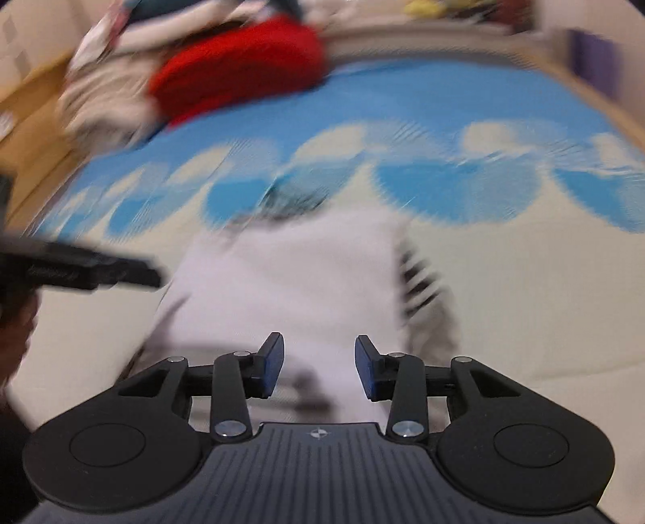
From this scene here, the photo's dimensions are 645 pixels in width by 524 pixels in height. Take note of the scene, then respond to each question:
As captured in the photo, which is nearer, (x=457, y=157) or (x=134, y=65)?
(x=457, y=157)

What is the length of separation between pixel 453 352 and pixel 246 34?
38.72 inches

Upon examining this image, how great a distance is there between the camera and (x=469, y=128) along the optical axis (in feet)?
1.518

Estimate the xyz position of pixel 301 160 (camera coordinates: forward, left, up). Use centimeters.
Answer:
(49.7, 3.7, 19.2)

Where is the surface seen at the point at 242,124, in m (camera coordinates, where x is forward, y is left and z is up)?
(0.711, 0.213, 0.389)

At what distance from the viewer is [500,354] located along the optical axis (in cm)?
22.2

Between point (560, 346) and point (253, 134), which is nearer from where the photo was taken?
point (560, 346)

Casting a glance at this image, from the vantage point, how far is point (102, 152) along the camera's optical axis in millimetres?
959

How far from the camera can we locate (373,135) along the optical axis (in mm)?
505

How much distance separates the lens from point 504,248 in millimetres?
288

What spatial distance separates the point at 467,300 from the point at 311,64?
32.64 inches

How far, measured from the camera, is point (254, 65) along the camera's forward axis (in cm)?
71.3

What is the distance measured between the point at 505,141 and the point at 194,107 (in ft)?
3.058

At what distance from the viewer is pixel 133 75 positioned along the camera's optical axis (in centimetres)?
76.2

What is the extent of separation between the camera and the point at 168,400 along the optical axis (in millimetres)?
64

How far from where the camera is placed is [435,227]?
0.331 m

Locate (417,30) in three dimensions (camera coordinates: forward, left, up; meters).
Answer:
(0.908, -0.397, 1.002)

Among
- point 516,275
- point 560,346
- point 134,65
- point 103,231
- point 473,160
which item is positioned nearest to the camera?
point 560,346

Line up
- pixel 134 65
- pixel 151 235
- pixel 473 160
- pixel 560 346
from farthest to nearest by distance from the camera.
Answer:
pixel 134 65, pixel 151 235, pixel 473 160, pixel 560 346

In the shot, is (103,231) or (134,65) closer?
(103,231)

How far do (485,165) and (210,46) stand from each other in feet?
2.791

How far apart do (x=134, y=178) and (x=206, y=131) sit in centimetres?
25.0
